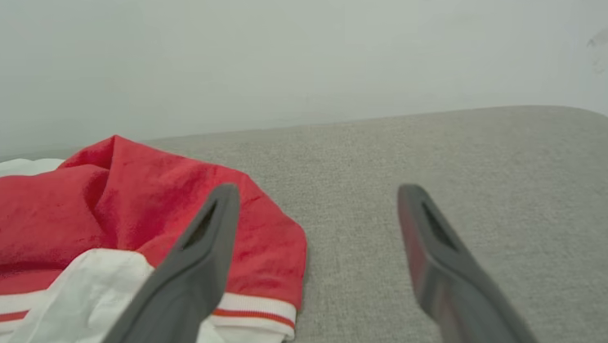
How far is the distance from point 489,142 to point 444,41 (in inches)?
9.88

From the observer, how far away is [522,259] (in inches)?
9.49

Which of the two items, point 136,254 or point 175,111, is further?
point 175,111

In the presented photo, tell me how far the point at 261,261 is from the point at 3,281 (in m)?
0.124

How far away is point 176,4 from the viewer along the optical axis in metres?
0.533

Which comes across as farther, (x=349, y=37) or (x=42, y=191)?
(x=349, y=37)

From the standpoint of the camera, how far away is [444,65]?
0.577m

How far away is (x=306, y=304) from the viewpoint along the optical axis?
223 mm

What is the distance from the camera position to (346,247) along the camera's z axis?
258 mm

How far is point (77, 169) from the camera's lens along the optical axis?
0.766ft

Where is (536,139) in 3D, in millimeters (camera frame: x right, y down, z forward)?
(216, -30, 365)

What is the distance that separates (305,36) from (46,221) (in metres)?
0.433

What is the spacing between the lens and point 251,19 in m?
0.543

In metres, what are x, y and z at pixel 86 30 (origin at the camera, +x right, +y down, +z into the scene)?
(-0.299, -0.193, 0.549)

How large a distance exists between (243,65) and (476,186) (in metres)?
0.384

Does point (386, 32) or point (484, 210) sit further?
point (386, 32)

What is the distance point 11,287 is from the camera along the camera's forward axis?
188 millimetres

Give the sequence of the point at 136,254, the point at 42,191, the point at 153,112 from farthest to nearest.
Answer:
the point at 153,112 → the point at 42,191 → the point at 136,254

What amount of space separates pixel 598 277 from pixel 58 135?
2.282 ft

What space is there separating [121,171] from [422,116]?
1.064 feet

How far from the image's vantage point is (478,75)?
58.5 cm

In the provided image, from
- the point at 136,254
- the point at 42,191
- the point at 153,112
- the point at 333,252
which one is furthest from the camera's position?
the point at 153,112

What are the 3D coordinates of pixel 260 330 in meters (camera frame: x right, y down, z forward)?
(-0.022, 0.080, 0.200)
